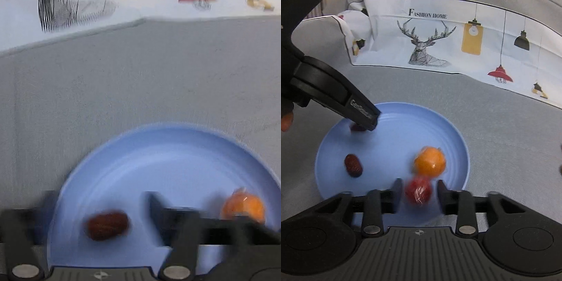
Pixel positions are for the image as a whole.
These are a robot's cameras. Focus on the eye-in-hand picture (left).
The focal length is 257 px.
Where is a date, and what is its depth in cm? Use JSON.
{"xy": [107, 225], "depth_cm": 18.2}
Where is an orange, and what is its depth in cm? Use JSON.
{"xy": [243, 206], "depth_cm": 16.3}
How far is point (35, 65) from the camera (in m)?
0.309
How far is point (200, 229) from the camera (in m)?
0.089
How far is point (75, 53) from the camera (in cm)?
31.7
